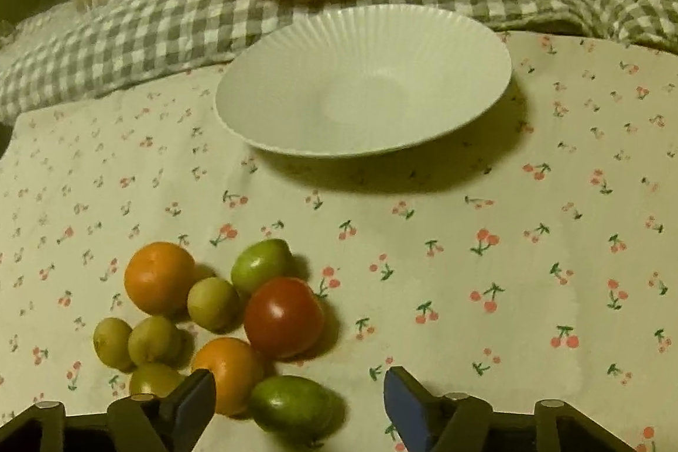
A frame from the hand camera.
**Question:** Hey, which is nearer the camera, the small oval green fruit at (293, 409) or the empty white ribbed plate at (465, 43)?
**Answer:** The small oval green fruit.

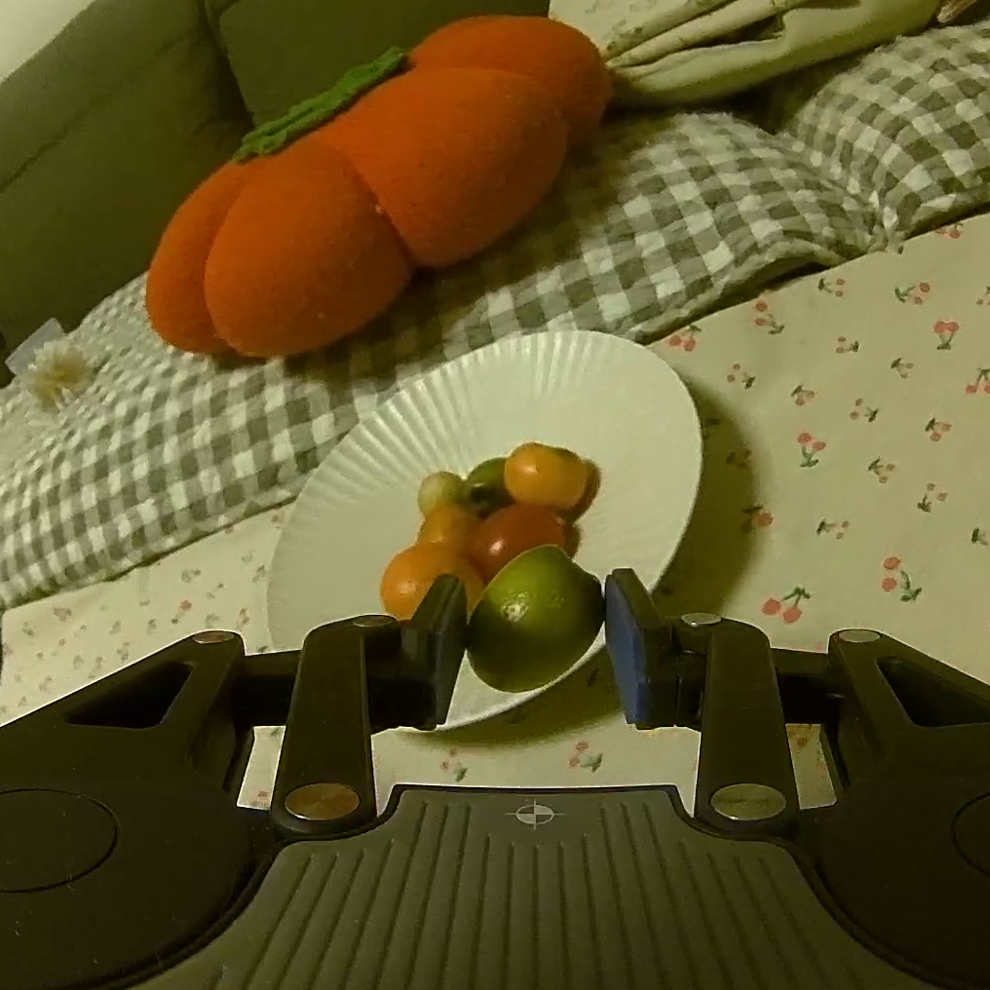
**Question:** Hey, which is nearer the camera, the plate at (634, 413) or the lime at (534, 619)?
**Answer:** The lime.

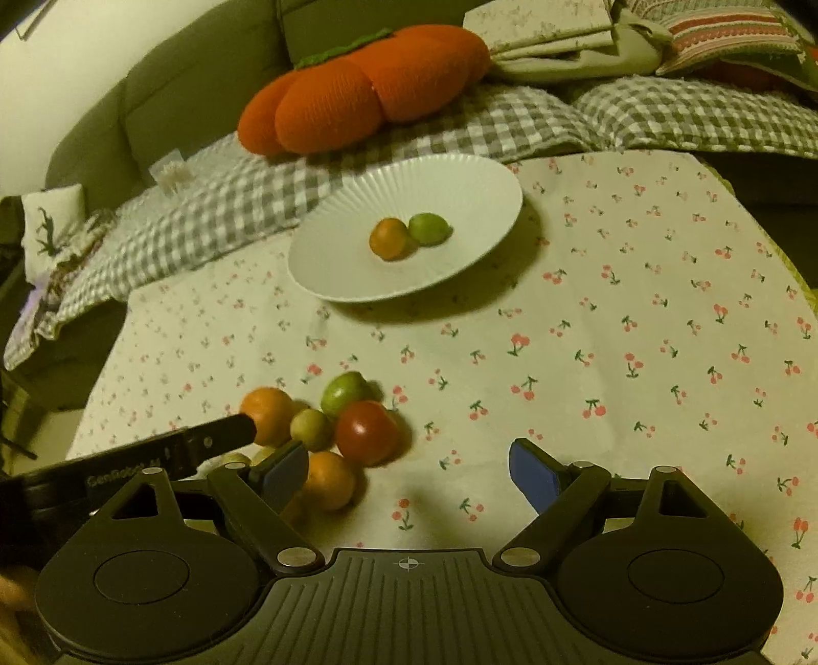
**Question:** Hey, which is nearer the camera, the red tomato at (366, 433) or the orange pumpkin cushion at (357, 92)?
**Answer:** The red tomato.

